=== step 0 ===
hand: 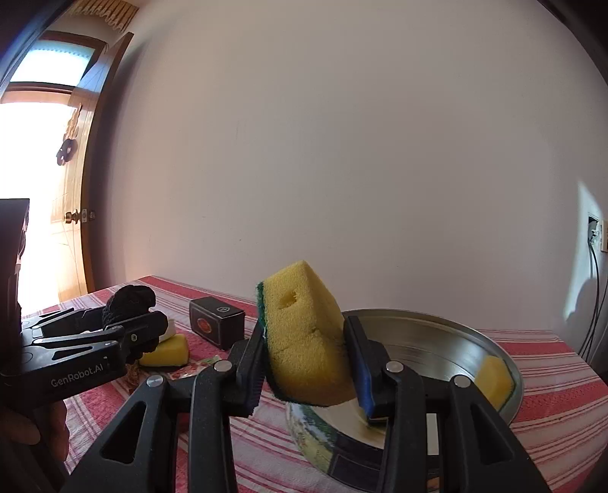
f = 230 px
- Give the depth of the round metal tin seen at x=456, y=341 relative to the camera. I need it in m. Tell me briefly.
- About 0.276 metres from the camera.
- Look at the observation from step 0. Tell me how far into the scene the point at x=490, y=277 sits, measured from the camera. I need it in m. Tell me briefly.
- Close to 0.369 metres.
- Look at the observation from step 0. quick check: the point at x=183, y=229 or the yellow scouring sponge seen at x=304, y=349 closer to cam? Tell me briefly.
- The yellow scouring sponge seen at x=304, y=349 is in front.
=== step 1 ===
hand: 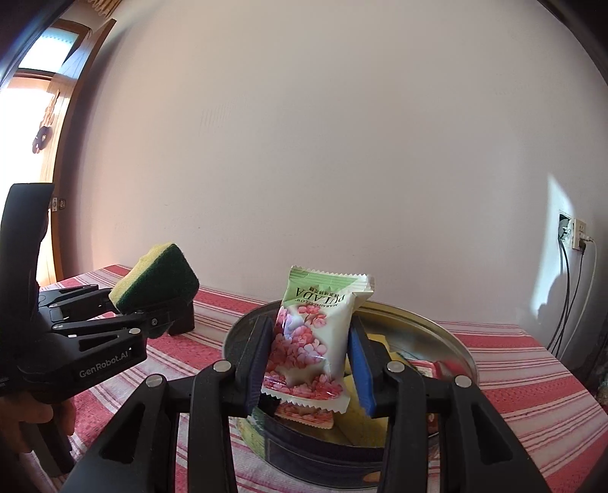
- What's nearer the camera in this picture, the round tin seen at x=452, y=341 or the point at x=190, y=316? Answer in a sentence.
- It looks like the round tin seen at x=452, y=341 is nearer.
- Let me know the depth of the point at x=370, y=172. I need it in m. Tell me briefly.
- Depth: 0.408 metres.
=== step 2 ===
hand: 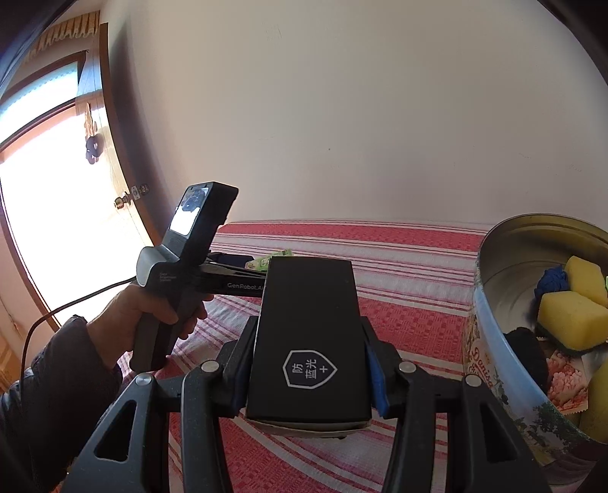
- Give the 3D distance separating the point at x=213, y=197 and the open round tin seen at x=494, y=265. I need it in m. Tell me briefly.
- Straight line: 0.280 metres.
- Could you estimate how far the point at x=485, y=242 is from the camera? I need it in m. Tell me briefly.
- It's 0.160 metres away.
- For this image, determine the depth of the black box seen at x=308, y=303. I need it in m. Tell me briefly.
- Roughly 0.103 metres.
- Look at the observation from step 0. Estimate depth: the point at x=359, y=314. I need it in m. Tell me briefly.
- 0.337 metres.
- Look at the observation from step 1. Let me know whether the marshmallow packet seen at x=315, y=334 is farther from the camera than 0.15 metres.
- no
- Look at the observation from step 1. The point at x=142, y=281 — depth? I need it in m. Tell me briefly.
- It's about 0.133 metres away.
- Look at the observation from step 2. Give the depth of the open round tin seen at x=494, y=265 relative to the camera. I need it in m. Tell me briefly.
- I'd say 0.180 metres.
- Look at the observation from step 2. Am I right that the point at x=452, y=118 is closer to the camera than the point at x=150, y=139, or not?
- yes
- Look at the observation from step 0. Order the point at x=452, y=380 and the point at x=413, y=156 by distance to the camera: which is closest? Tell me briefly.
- The closer one is the point at x=452, y=380.
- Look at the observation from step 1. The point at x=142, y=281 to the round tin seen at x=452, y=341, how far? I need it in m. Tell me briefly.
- Straight line: 0.332 metres.
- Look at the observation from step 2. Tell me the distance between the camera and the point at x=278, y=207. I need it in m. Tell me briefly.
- Around 0.527 metres.
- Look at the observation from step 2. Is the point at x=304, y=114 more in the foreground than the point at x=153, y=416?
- no
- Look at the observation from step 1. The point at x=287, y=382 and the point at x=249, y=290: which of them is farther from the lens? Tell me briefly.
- Farther: the point at x=249, y=290
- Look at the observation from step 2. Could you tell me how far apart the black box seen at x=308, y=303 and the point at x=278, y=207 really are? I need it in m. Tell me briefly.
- Looks like 0.452 metres.
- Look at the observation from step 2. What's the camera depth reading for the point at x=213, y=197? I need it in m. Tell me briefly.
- The camera is 0.195 metres from the point at x=213, y=197.
